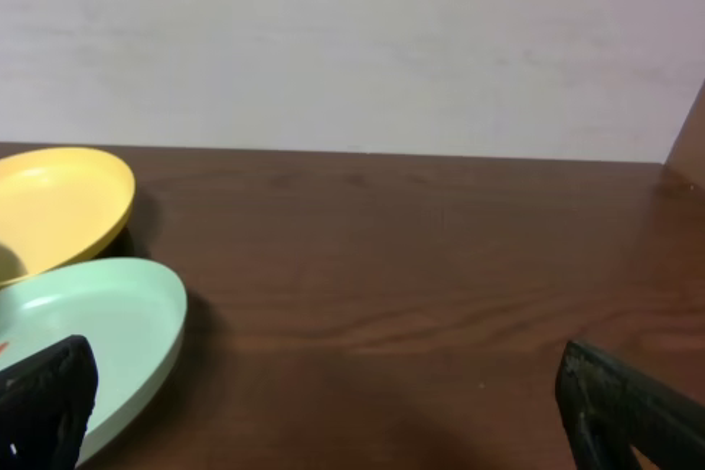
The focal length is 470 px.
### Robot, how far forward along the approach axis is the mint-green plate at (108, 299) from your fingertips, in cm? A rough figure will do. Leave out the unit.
20

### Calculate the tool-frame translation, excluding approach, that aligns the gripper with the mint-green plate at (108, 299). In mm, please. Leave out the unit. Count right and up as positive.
[-148, -121]

